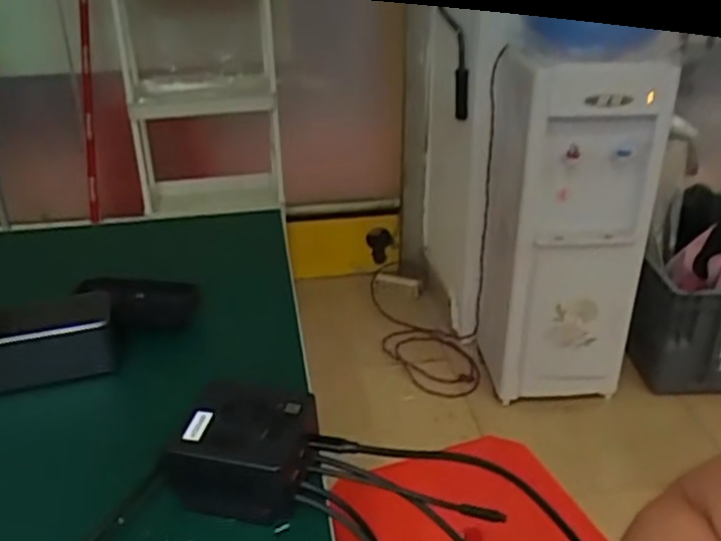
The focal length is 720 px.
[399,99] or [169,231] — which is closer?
[169,231]

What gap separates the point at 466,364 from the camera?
2.07 meters

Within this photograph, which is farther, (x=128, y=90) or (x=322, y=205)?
(x=322, y=205)

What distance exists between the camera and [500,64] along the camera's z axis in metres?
1.76

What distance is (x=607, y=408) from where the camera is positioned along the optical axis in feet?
6.11

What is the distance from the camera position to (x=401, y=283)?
8.077ft

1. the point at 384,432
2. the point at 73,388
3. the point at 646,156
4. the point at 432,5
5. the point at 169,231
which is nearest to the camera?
the point at 73,388

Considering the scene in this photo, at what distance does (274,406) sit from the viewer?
0.47m

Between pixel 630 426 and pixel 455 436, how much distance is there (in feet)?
1.54

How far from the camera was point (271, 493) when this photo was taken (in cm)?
43.5

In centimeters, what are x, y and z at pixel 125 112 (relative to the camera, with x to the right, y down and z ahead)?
(-57.0, -38.4, 175.1)

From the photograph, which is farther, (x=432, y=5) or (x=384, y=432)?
(x=432, y=5)

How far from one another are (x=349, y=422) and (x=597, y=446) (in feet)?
2.20

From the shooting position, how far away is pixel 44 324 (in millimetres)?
547

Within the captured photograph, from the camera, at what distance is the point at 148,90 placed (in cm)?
184.1

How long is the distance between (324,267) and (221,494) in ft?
8.12

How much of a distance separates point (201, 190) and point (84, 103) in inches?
21.97

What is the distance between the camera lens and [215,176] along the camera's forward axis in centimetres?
224.8

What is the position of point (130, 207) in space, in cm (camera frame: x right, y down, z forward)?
(-70.1, -19.3, 219.8)

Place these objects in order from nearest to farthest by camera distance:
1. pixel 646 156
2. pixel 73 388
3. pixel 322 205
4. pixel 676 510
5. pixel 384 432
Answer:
pixel 676 510 < pixel 73 388 < pixel 646 156 < pixel 384 432 < pixel 322 205

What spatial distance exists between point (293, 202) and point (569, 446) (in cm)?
117.0

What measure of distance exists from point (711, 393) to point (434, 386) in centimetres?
72.8

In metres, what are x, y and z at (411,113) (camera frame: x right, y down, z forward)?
(0.185, -0.567, 2.600)
